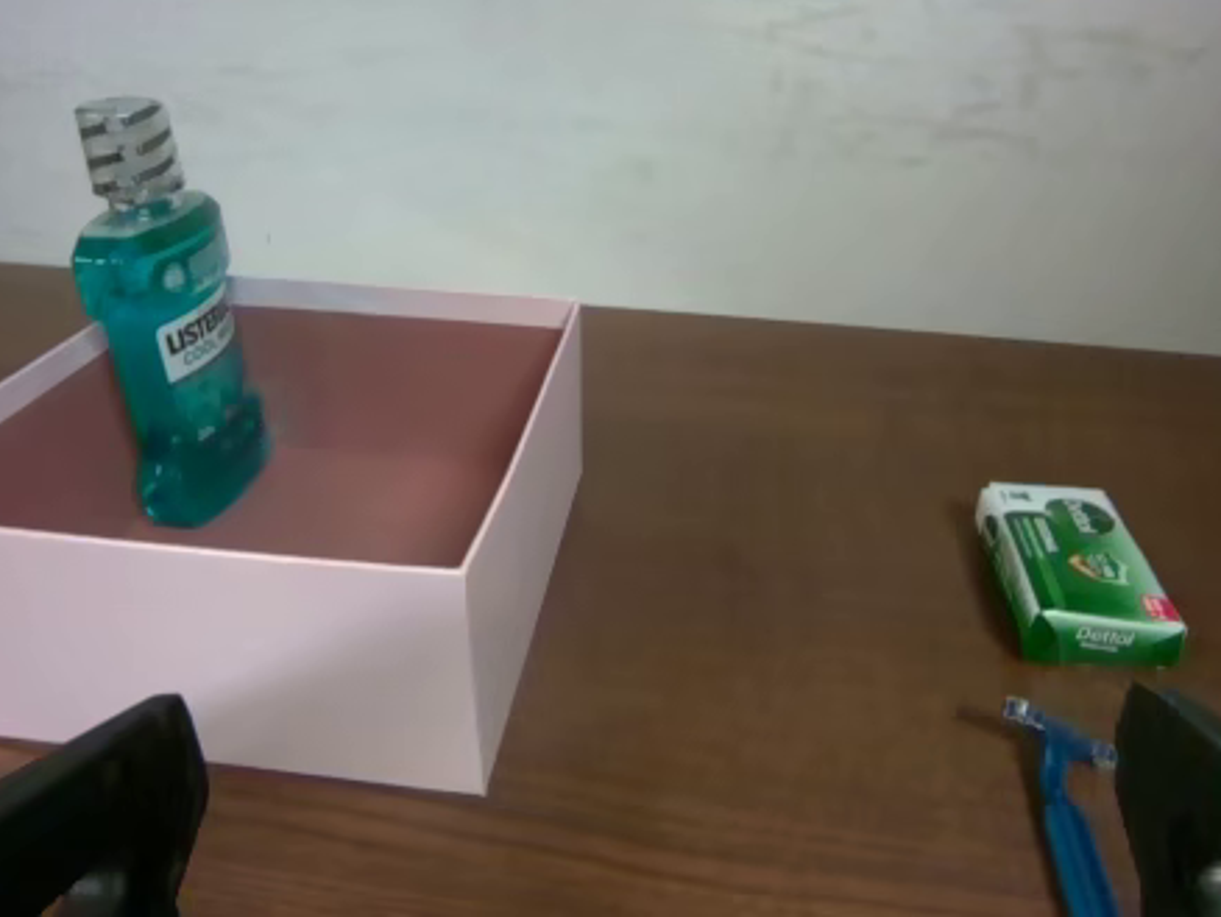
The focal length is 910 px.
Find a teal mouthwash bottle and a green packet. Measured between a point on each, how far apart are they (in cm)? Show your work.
Teal mouthwash bottle: at (151, 249), depth ≈ 34.0 cm
Green packet: at (1094, 609), depth ≈ 33.4 cm
Gap across the image ≈ 37.8 cm
Depth gap = 34.0 - 33.4 = 0.6 cm
Total distance = √(gap across the image² + depth gap²) = √(37.8² + 0.6²) = 37.8 cm
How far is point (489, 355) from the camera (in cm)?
41.3
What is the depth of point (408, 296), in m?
0.408
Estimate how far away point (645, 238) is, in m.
0.613
